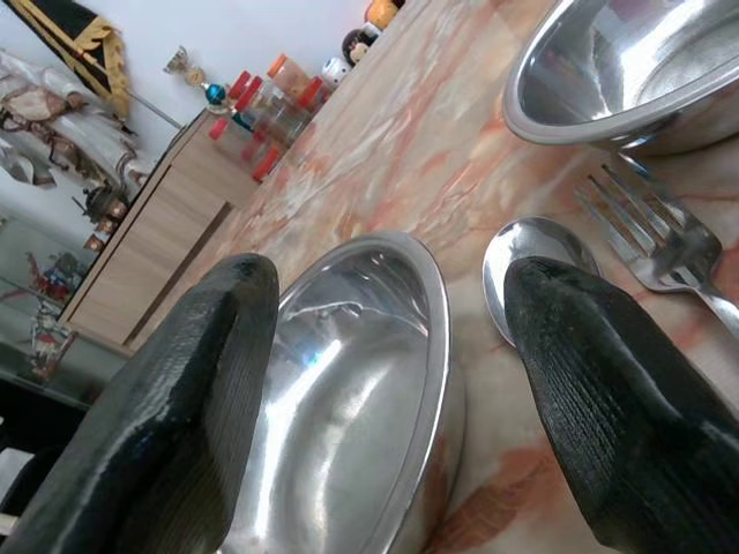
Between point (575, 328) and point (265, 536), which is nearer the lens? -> point (575, 328)
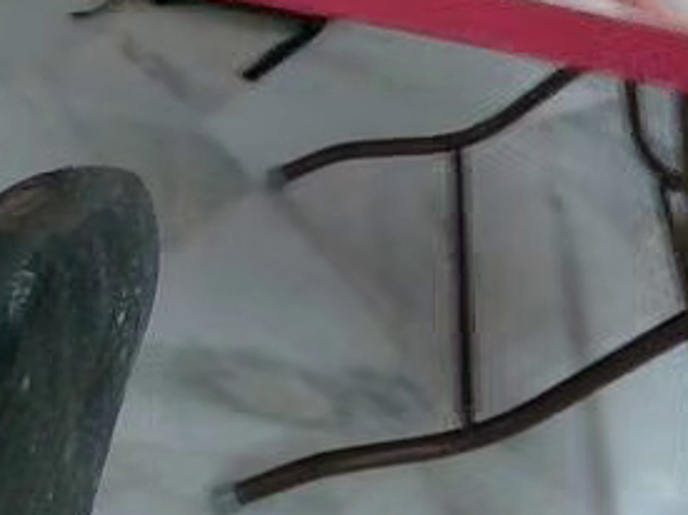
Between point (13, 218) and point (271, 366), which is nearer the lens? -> point (13, 218)
